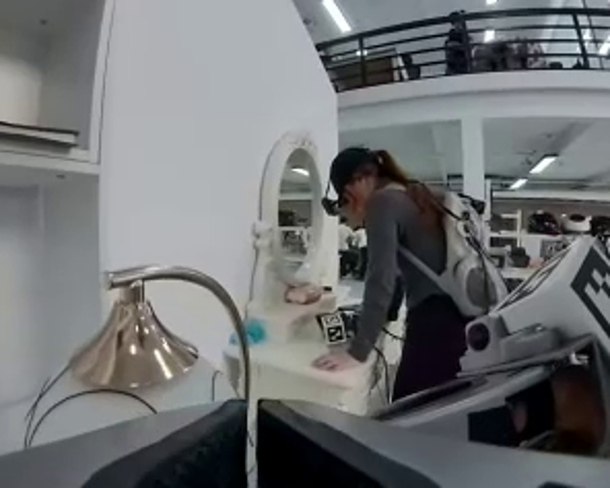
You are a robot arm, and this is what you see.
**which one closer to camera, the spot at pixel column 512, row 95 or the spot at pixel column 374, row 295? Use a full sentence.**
Of the spot at pixel column 512, row 95 and the spot at pixel column 374, row 295, nearest the camera position is the spot at pixel column 374, row 295.

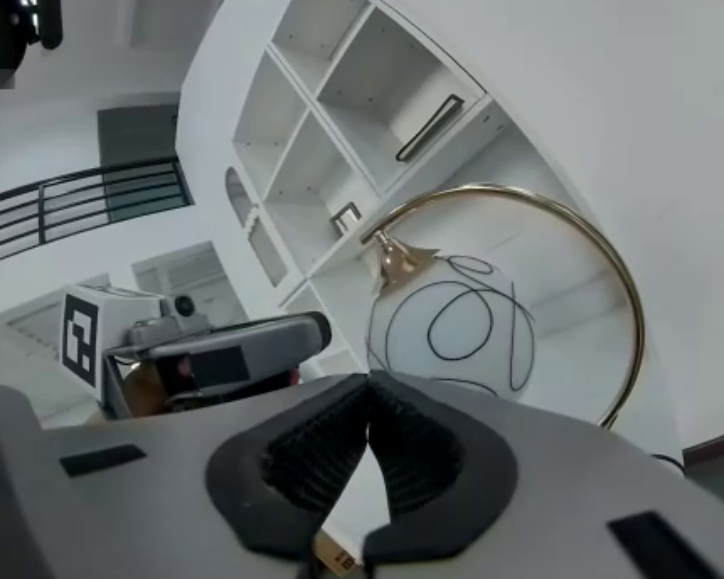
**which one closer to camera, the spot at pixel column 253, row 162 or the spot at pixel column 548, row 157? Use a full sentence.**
Of the spot at pixel column 253, row 162 and the spot at pixel column 548, row 157, nearest the camera position is the spot at pixel column 548, row 157.

